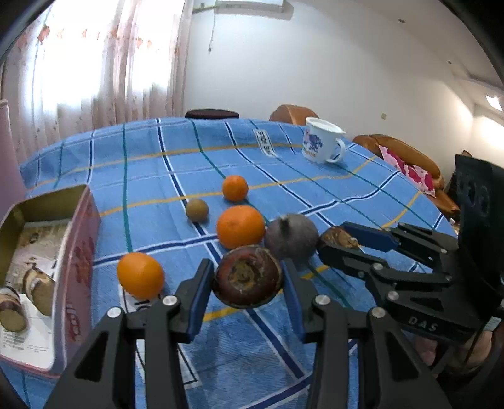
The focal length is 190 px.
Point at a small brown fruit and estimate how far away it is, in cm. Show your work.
Position in the image: (197, 210)
Edge pixels: (197, 198), (197, 223)
Apparent span = 223 - 198 = 25 px
Physical span: about 2.7 cm
Distance from the camera = focal length * physical span / apparent span = 190 * 2.7 / 25 = 20.5 cm
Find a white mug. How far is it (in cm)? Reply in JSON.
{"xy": [321, 143], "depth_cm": 40.5}
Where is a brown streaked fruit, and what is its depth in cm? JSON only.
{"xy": [338, 237], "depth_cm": 14.1}
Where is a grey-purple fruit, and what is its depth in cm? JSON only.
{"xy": [291, 236], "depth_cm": 15.7}
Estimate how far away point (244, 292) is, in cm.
10.0
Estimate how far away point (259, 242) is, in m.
0.18
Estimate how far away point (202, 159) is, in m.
0.35
